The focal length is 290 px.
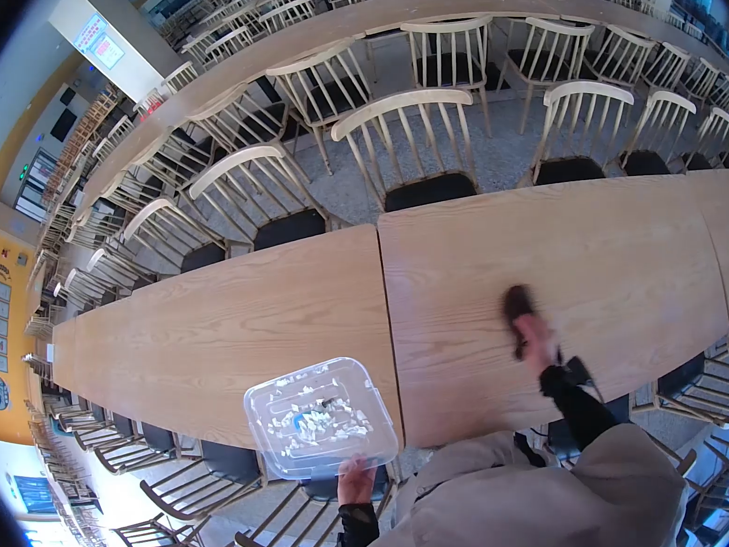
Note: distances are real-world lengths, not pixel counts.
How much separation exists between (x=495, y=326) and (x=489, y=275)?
0.404 ft

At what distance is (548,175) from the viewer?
133.6cm

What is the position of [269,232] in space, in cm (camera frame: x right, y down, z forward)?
(-44.5, -19.0, 129.2)

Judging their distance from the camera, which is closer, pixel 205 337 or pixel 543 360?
pixel 543 360

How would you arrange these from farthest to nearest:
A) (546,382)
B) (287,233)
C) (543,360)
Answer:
1. (287,233)
2. (543,360)
3. (546,382)

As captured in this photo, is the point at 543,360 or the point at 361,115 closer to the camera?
the point at 543,360

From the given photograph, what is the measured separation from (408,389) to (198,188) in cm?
101.3

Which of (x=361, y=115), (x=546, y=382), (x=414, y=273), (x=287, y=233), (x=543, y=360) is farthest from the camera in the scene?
(x=287, y=233)

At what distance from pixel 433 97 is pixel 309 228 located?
0.74 m

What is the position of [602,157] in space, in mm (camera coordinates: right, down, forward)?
(1112, -556, 926)

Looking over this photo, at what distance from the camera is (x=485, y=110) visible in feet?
4.66

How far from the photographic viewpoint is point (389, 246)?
0.74m

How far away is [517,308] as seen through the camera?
595 millimetres

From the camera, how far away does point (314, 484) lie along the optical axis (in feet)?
3.15

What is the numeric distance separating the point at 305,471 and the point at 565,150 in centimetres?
150.8

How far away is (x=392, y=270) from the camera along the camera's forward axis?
728mm

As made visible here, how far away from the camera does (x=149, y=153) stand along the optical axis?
4.539 ft

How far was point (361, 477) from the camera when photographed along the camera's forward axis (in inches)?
19.71

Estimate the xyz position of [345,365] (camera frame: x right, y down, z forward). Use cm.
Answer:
(-4.0, 18.4, 56.1)

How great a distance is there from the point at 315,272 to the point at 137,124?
345.8 cm

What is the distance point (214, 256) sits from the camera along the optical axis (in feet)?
4.58

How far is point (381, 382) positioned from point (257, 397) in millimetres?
312
